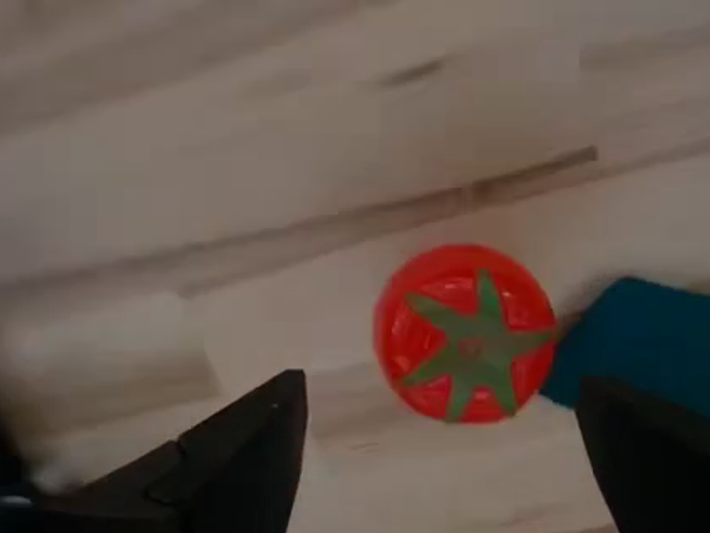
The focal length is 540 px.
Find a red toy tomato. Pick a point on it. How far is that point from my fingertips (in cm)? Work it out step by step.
Where the fingertips would meet: at (445, 401), depth ≈ 11.0 cm
Red toy tomato: at (464, 319), depth ≈ 15.0 cm
Ahead = object depth - fingertip depth = 15.0 - 11.0 = 4.0 cm
Right of the fingertips ≈ 0.9 cm
Down from the fingertips ≈ -1.6 cm
Distance = sqrt(ahead^2 + right^2 + down^2) = sqrt(4.0^2 + 0.9^2 + (-1.6)^2) = 4.4 cm
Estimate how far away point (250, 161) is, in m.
0.19
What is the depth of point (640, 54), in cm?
16.5
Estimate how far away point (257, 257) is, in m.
0.20
